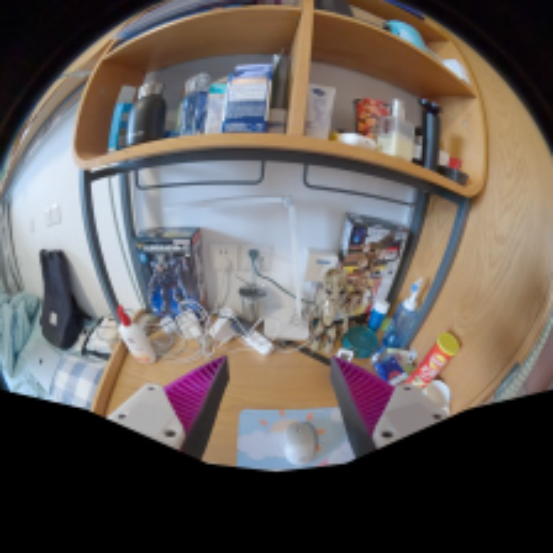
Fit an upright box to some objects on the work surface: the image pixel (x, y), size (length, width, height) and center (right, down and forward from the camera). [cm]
1. white bottle with red cap: [132, 334]; [8.2, 3.0, 17.1]; [-37.8, 18.0, 47.1] cm
2. white power strip: [228, 324]; [17.7, 6.1, 10.8]; [-9.3, 16.6, 58.7] cm

